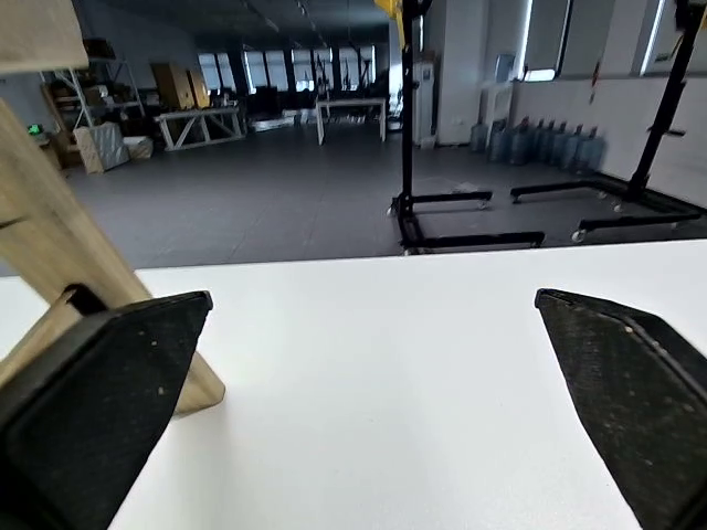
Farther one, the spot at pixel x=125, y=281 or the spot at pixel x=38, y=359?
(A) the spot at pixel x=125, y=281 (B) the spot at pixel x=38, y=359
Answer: A
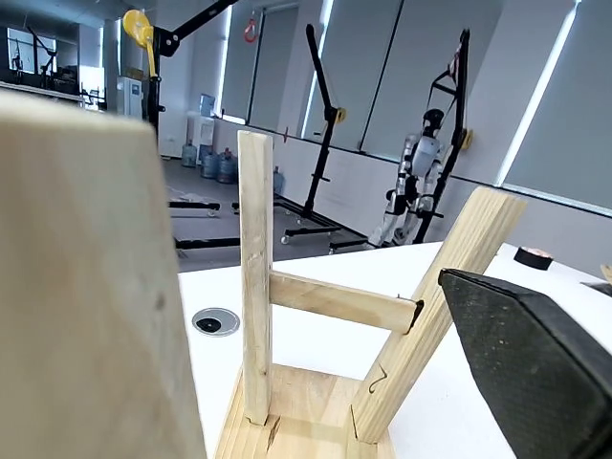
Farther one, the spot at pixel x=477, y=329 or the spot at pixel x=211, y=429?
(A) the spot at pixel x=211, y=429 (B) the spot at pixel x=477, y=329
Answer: A
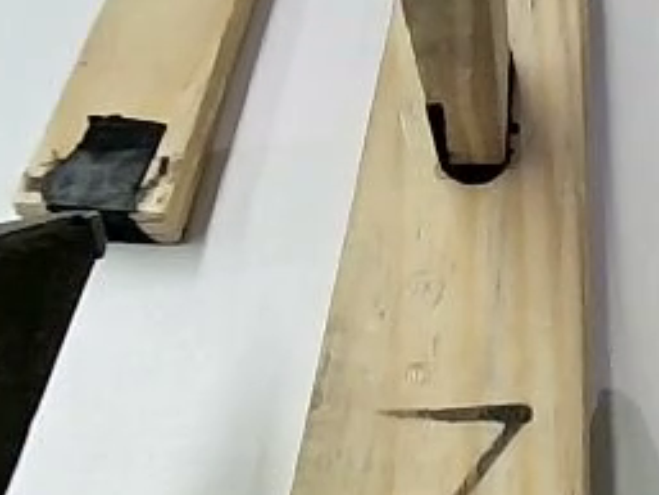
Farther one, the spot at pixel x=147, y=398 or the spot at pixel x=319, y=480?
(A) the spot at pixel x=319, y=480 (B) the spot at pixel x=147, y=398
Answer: B
